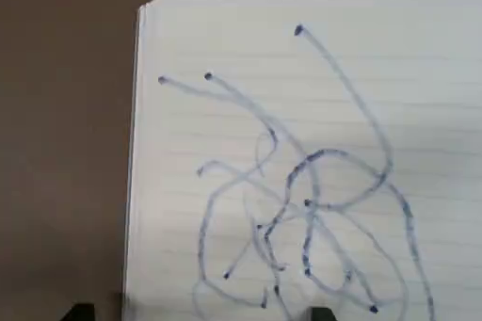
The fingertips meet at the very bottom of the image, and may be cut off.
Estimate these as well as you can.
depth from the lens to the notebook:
13.7 cm.
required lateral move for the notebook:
Right.
